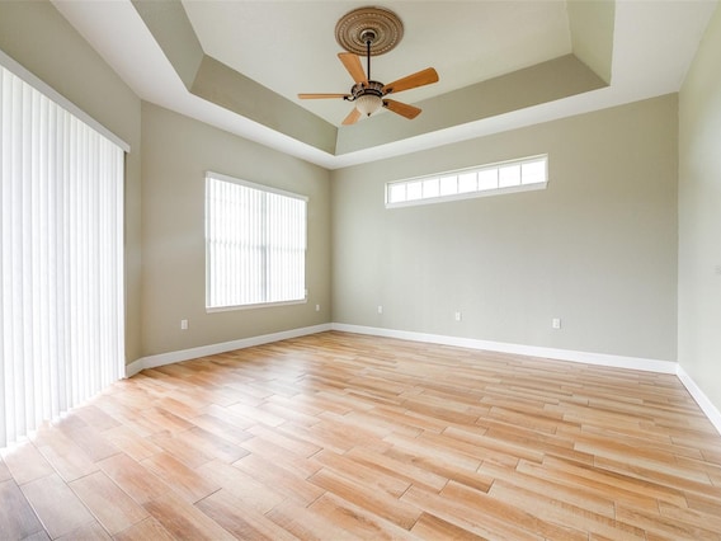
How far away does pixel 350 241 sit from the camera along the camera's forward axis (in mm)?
6029

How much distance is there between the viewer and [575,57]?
3.55 metres

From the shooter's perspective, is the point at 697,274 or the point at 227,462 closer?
the point at 227,462

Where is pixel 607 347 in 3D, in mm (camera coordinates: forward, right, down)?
(3942, 2838, 884)

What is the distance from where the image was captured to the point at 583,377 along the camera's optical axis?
3.47 m

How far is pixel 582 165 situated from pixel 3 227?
528 cm

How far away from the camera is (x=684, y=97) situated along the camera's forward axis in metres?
3.36

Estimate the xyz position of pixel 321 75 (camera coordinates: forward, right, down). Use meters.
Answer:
(3.95, -0.46, -2.29)

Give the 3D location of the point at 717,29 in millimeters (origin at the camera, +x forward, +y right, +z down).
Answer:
(2455, 2543, -1716)

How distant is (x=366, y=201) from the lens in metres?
5.84

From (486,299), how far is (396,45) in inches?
128

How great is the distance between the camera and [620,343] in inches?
153

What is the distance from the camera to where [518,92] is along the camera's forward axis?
12.8ft

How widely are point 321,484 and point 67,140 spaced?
118 inches

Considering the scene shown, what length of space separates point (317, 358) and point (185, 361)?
157cm

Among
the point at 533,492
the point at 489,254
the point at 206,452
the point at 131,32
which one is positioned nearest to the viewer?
the point at 533,492

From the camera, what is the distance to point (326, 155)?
18.0ft

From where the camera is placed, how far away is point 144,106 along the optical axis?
3.65 meters

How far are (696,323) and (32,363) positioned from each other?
5125 millimetres

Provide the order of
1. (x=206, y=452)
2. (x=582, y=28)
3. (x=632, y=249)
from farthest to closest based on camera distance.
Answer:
(x=632, y=249)
(x=582, y=28)
(x=206, y=452)

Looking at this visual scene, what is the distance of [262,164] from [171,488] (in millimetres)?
4311

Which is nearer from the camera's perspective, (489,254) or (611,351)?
(611,351)
